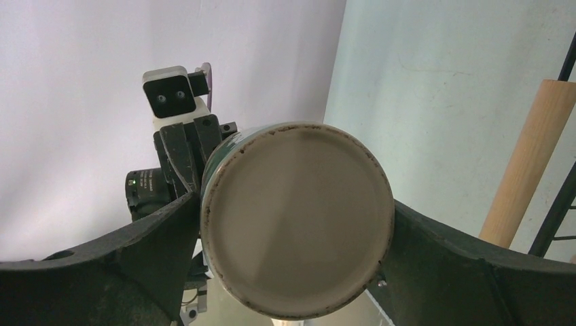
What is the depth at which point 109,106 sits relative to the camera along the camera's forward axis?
26.48 inches

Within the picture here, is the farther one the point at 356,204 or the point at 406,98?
the point at 406,98

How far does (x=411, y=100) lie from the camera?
522 millimetres

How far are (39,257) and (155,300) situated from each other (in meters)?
0.918

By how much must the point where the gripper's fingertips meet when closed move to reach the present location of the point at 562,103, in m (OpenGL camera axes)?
(0.156, 0.051, -0.015)

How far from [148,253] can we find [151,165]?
747 millimetres

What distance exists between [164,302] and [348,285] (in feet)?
0.213

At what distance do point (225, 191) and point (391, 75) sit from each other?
546 mm

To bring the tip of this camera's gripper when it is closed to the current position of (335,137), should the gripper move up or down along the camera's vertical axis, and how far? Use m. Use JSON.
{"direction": "up", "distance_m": 0.026}

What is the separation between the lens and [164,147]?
0.260m

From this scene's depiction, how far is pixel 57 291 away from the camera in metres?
0.054

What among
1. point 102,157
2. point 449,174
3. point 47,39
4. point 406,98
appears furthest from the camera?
point 102,157

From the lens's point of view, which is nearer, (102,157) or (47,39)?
(47,39)

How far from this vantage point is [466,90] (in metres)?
0.423

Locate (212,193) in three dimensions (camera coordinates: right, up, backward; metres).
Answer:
(-0.027, -0.010, -0.100)

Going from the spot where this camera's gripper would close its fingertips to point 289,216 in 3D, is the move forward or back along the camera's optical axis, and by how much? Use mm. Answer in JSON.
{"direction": "back", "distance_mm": 45}

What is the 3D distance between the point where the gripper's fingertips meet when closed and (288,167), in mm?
49

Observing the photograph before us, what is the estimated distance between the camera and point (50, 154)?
26.19 inches

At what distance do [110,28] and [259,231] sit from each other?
2.311ft

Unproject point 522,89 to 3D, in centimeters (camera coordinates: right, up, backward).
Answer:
(28.5, 9.0, -35.6)

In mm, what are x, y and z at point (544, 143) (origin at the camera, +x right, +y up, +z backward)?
(151, 12, -172)

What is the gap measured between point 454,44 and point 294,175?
1.495 feet

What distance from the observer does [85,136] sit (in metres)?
0.677

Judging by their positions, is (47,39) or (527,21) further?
(47,39)

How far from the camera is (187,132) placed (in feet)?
0.889

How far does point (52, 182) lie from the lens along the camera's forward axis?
690 millimetres

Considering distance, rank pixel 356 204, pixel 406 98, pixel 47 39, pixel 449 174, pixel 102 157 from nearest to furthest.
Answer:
1. pixel 356 204
2. pixel 449 174
3. pixel 406 98
4. pixel 47 39
5. pixel 102 157
